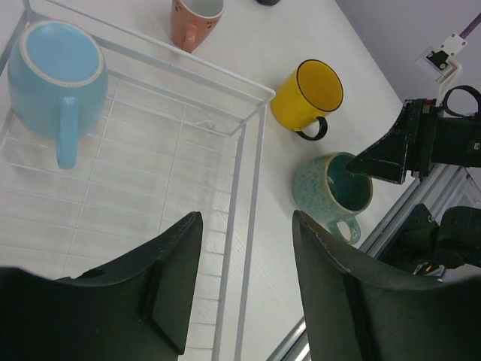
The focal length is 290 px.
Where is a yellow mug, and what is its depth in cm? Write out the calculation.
Position in the image: (301, 103)
Edge pixels: (292, 129), (326, 64)
Size in the image = sqrt((326 - 292)**2 + (129 - 64)**2) = 73 px
Physical size ~ 11.4 cm
Distance from the camera = focal length * physical size / size in the image = 290 * 11.4 / 73 = 45.3 cm
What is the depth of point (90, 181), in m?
0.35
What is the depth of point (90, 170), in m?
0.36
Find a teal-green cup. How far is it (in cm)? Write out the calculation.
Position in the image: (319, 187)
Edge pixels: (304, 165), (363, 210)
Size in the image = sqrt((363 - 304)**2 + (210 - 165)**2) = 74 px
Physical size ~ 10.8 cm
Distance from the camera = focal length * physical size / size in the image = 290 * 10.8 / 74 = 42.3 cm
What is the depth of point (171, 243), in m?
0.10
